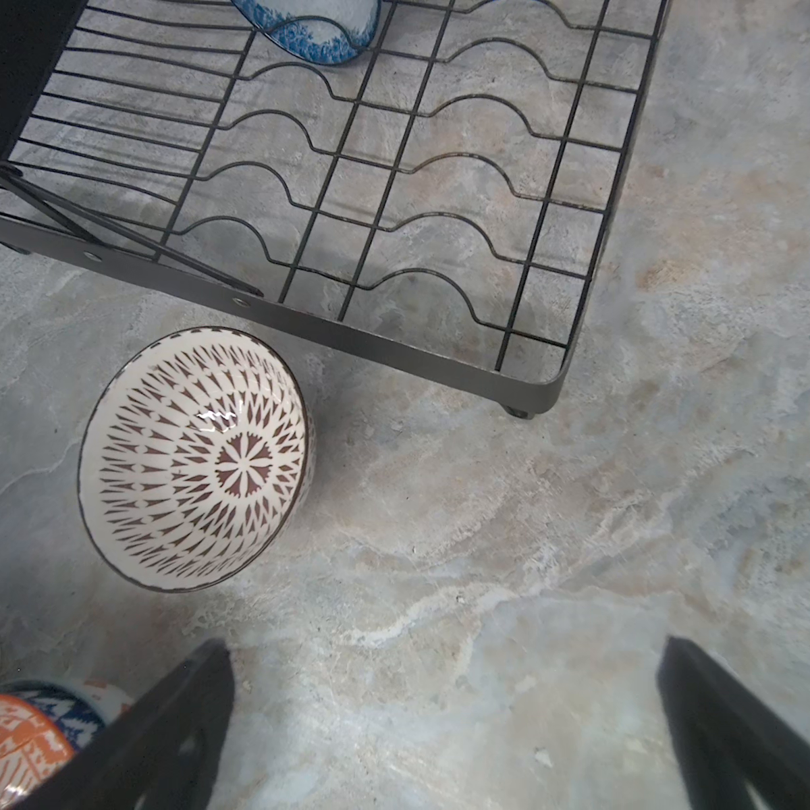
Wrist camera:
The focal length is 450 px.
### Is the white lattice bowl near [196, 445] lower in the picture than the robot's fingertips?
No.

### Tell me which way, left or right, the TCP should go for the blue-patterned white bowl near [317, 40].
The blue-patterned white bowl near [317, 40]? left.

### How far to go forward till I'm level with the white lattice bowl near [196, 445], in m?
Still 0.156 metres.

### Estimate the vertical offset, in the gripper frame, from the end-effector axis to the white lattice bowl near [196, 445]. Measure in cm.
Move the gripper 4.5 centimetres down.

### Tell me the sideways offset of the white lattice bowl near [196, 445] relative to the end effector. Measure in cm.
Maybe 13.8 centimetres to the left.

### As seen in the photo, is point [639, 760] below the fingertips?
Yes.

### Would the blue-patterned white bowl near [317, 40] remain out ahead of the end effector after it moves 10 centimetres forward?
yes

